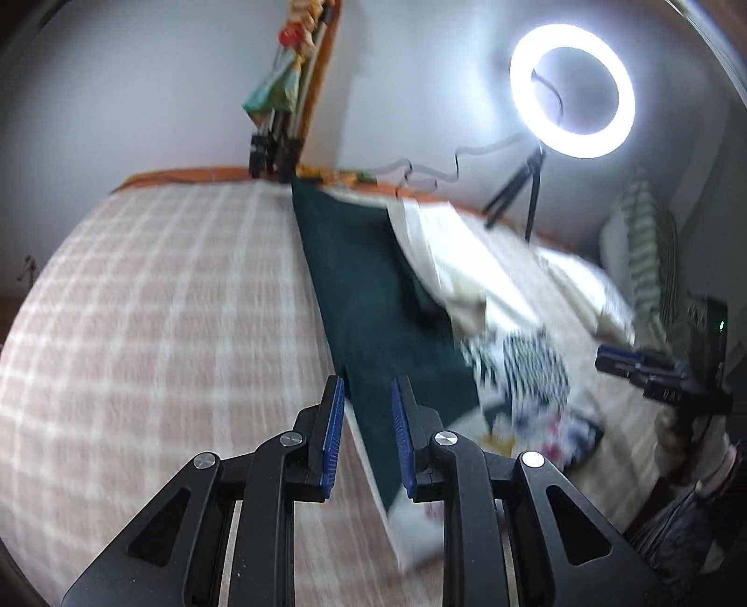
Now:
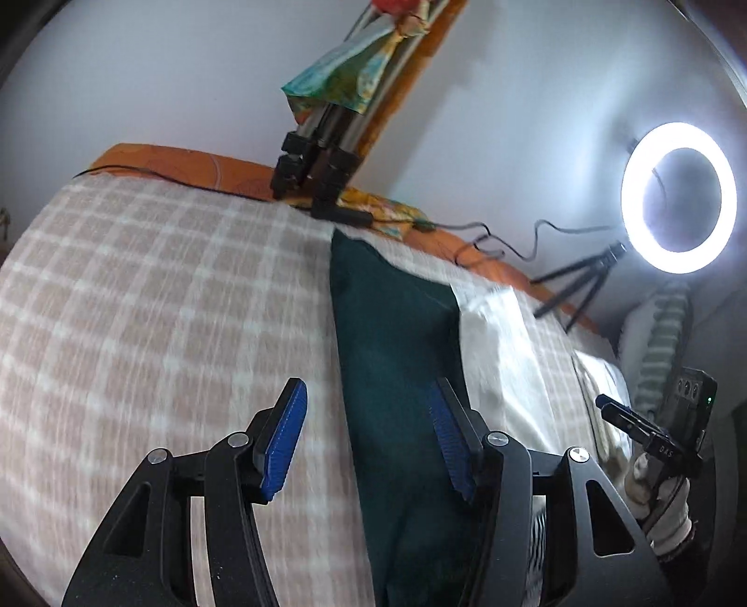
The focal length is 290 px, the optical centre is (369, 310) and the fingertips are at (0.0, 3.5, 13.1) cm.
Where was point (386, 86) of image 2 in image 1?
[305, 90]
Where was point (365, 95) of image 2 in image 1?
[292, 99]
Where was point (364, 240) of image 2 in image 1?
[315, 186]
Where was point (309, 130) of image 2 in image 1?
[265, 131]
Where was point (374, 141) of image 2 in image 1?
[308, 127]
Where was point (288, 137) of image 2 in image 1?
[253, 138]
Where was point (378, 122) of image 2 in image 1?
[307, 114]
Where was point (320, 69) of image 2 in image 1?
[261, 89]
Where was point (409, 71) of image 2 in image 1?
[317, 76]
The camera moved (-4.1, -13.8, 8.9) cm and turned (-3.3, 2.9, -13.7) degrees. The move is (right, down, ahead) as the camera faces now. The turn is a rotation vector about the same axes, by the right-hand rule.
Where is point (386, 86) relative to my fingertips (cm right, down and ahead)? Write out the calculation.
In image 1: (305, 90)
Lens distortion: too large to triangulate
Depth ≈ 19.1 cm
Right of the camera ≈ 1.5 cm
Down from the camera ≈ -18.9 cm
From the fingertips = (right, down, depth) - fingertips = (1.5, -18.9, 19.1) - (0.0, 3.5, 13.1) = (1.5, -22.4, 6.0) cm
Between the fingers? no
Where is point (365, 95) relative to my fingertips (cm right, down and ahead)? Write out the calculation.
In image 1: (292, 99)
Lens distortion: too large to triangulate
Depth ≈ 18.2 cm
Right of the camera ≈ -0.3 cm
Down from the camera ≈ -16.9 cm
From the fingertips = (right, down, depth) - fingertips = (-0.3, -16.9, 18.2) - (0.0, 3.5, 13.1) = (-0.3, -20.4, 5.1) cm
Between the fingers? no
